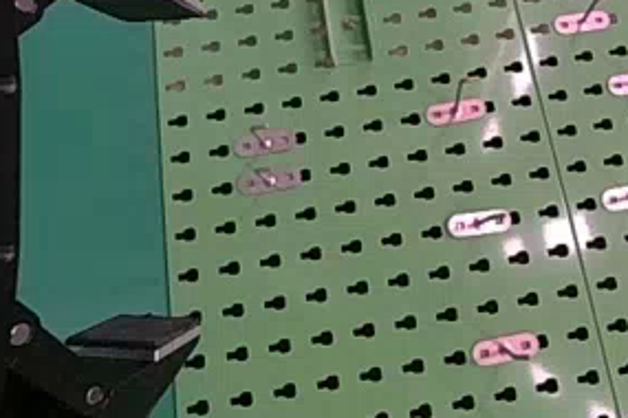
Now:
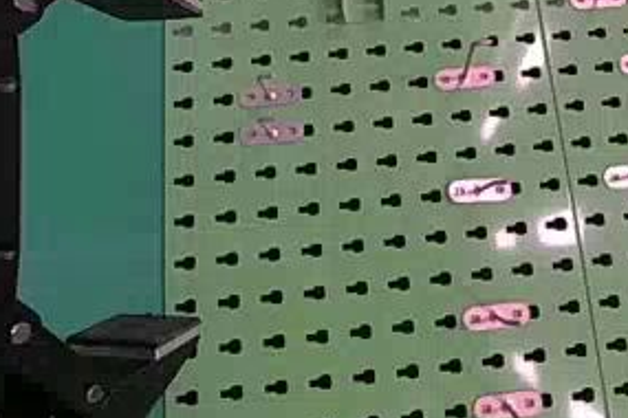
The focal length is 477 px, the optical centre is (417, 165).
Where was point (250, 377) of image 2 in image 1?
out of view
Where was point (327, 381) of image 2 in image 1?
out of view
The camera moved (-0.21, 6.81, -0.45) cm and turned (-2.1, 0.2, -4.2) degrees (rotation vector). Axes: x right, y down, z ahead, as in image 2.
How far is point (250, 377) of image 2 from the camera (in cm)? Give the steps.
Match in image 1: out of view, so can't triangulate
Estimated depth ≈ 51.1 cm
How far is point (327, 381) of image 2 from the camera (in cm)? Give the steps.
Match in image 1: out of view, so can't triangulate
Estimated depth ≈ 52.7 cm
